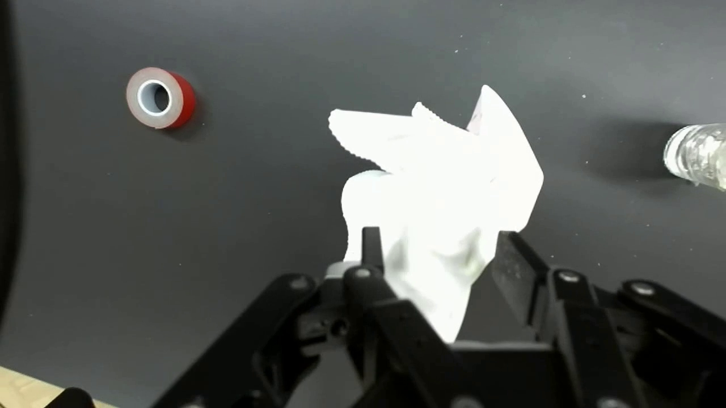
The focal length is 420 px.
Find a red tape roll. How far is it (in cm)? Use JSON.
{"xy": [152, 80], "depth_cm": 36.9}
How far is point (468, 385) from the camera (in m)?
0.07
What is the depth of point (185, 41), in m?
0.38
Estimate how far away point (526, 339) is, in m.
0.43
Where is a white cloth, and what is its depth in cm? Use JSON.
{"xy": [455, 200], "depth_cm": 17.7}
